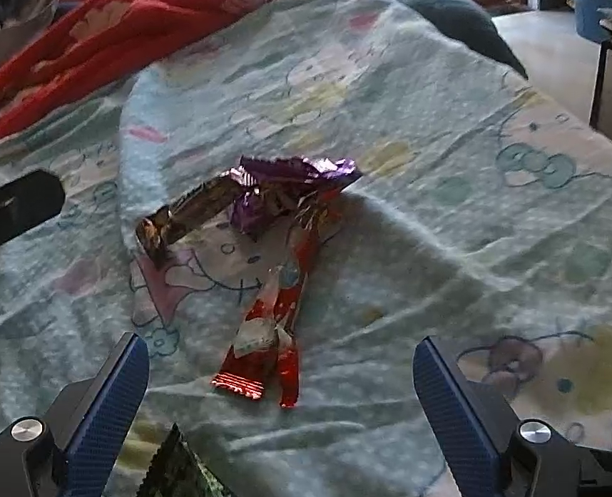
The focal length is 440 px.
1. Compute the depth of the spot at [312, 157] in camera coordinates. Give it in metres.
0.265 metres
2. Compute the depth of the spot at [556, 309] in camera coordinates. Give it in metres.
0.163 metres
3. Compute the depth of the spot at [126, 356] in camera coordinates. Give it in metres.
0.104 metres
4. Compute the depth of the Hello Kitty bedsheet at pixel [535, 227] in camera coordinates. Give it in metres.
0.193 metres
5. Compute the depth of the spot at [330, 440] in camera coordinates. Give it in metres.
0.153 metres
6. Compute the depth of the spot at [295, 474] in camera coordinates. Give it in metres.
0.143 metres
